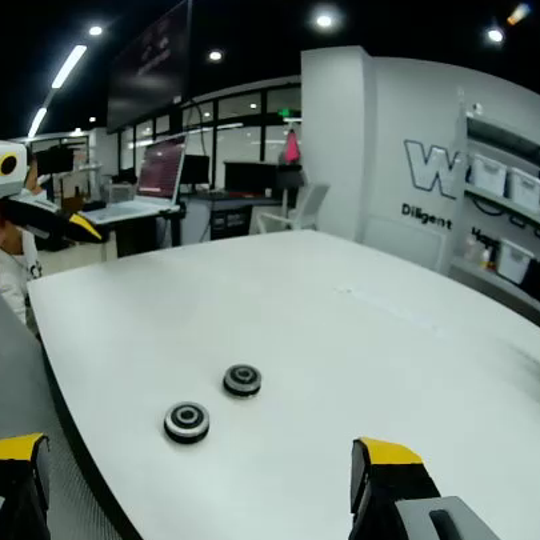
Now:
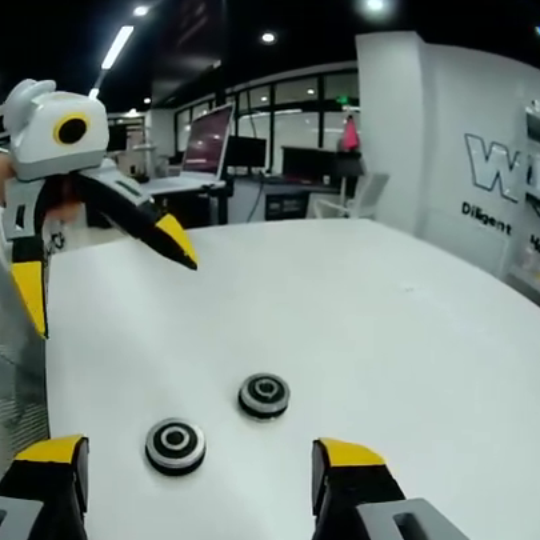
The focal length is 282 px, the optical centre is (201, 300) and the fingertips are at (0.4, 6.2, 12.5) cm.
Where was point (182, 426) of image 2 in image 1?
[191, 406]
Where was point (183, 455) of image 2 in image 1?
[194, 426]
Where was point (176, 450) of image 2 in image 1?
[189, 423]
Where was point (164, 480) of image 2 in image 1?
[181, 448]
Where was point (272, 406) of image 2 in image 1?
[249, 386]
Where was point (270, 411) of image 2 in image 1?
[248, 390]
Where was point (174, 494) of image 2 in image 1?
[190, 458]
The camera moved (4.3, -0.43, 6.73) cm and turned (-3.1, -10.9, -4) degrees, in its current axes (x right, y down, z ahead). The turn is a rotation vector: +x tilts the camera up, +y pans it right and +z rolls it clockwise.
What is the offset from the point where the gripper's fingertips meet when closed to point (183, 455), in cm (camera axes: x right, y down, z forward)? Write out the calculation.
In image 1: (194, 426)
Lens distortion: large, but it mostly cancels out here
Corrected for the turn = (194, 426) rotated by (3.1, 10.9, 4) degrees = (239, 410)
Disparity in x = 239 - 183 = 56 px
Pixels from centre = 239 - 201 = 38 px
Depth = (focal length * move right - pixels from centre * move ahead) / disparity = (282 * 4.3 - 38 * 6.73) / 56 = (1212.6 - 255.74) / 56 = 956.86 / 56 = 17.1 cm
Right of the camera: about -1.2 cm
Down from the camera: about 10.6 cm
Offset = (right, down, depth) - fingertips = (-1.2, 10.6, 17.1) - (0.4, 6.2, 12.5) = (-1.6, 4.4, 4.6) cm
Would the fingertips close on that exact spot? no
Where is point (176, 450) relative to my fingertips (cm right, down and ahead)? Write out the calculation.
In image 1: (189, 423)
Lens distortion: large, but it mostly cancels out here
Corrected for the turn = (189, 423) rotated by (3.1, 10.9, 4) degrees = (235, 407)
Disparity in x = 235 - 176 = 59 px
Pixels from centre = 235 - 201 = 34 px
Depth = (focal length * move right - pixels from centre * move ahead) / disparity = (282 * 4.3 - 34 * 6.73) / 59 = (1212.6 - 228.82) / 59 = 983.78 / 59 = 16.7 cm
Right of the camera: about -1.6 cm
Down from the camera: about 9.9 cm
Offset = (right, down, depth) - fingertips = (-1.6, 9.9, 16.7) - (0.4, 6.2, 12.5) = (-2.0, 3.7, 4.2) cm
Would the fingertips close on that exact spot? no
